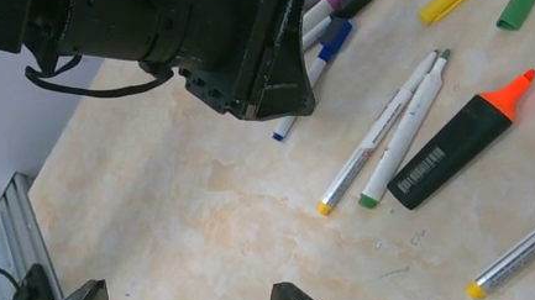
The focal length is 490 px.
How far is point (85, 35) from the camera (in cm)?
23.6
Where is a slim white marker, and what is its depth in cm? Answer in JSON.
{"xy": [394, 108], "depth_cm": 32.0}
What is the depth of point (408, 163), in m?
0.302
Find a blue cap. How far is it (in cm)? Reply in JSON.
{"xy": [336, 33], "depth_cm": 36.7}
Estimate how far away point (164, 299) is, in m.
0.446
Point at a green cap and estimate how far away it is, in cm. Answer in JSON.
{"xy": [515, 14], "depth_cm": 28.0}
